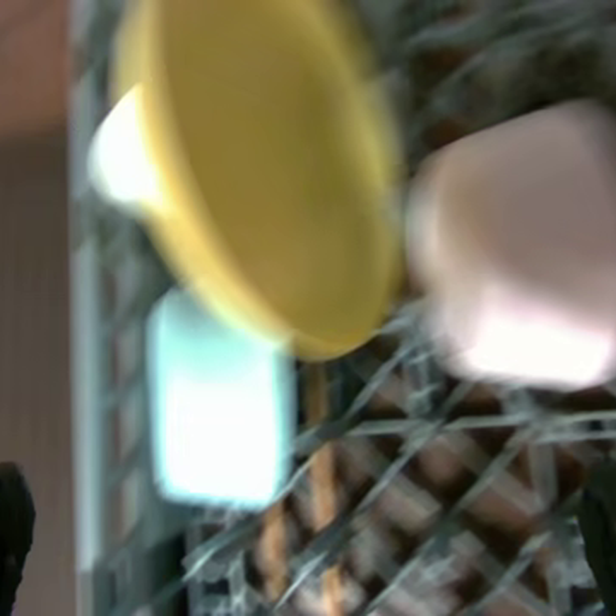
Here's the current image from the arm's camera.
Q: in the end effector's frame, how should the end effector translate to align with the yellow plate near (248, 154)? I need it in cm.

Left 2 cm, up 4 cm

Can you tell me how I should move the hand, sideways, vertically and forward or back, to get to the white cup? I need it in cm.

Left 9 cm, up 2 cm, forward 21 cm

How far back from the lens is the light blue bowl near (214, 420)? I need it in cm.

23 cm

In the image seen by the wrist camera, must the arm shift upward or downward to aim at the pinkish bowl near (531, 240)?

Up

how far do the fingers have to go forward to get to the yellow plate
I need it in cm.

14 cm

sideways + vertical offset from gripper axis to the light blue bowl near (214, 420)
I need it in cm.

Left 3 cm, down 7 cm

